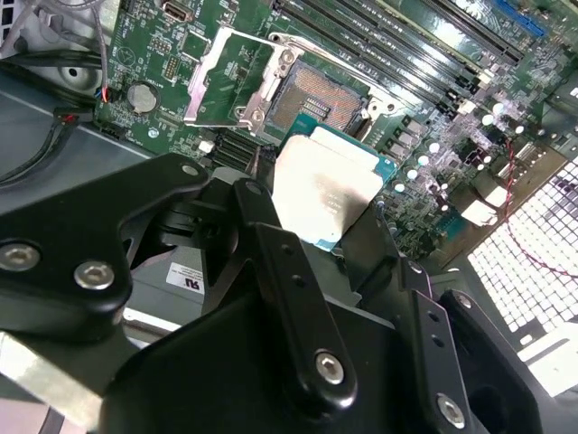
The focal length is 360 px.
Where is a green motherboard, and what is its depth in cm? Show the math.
Location: (434, 81)
Opposite edges: (102, 128), (543, 128)
Apparent span = 543 - 102 = 441 px
True span ≈ 32.6 cm
Depth = focal length × true span / apparent span = 360 × 32.6 / 441 = 26.6 cm
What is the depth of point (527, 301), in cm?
22.9
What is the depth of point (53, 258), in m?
0.06
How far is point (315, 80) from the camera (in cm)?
24.6
